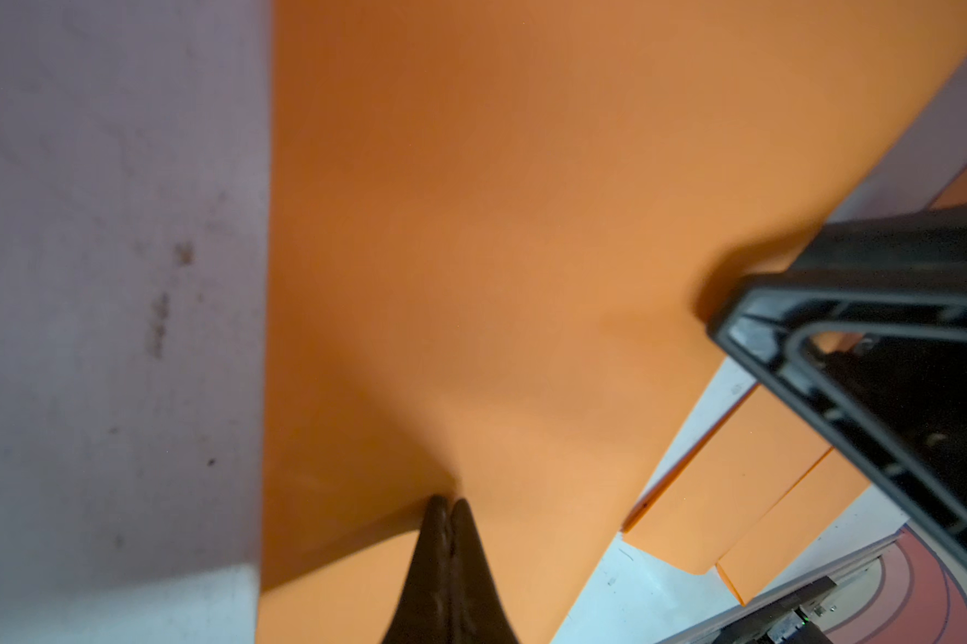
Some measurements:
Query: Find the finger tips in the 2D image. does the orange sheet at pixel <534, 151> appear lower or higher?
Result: higher
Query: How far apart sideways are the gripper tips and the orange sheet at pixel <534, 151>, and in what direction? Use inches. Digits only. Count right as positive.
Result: 0.6
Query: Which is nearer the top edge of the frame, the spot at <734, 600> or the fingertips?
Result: the fingertips
